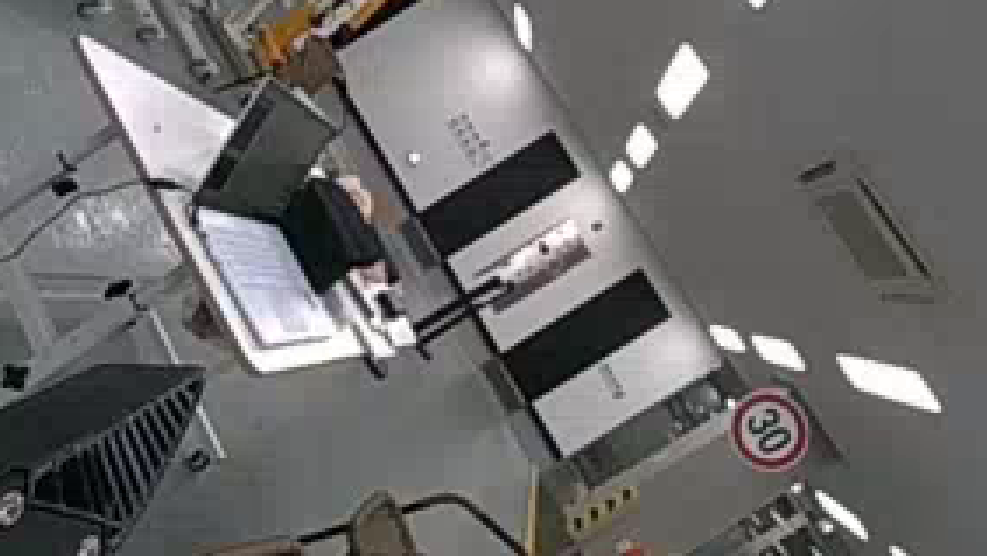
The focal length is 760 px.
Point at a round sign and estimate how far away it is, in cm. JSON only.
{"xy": [771, 421], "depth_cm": 449.1}
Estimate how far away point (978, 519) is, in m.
4.955
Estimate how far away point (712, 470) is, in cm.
748.4
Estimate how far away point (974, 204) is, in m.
3.071
